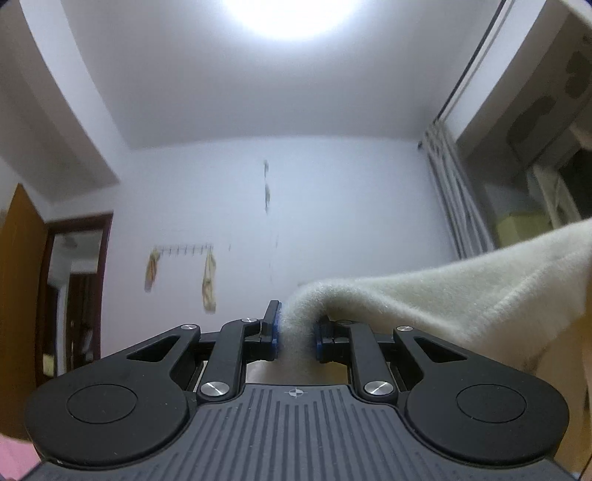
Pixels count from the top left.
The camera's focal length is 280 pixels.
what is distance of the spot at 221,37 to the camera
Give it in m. Along the camera's viewing axis, the spot at 221,37 is 1.29 meters out.
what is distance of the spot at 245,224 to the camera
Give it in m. Along the camera's viewing axis, the spot at 245,224 is 1.90 meters out.
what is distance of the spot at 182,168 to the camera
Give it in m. Along the camera's viewing axis, the spot at 182,168 is 2.06 meters out.
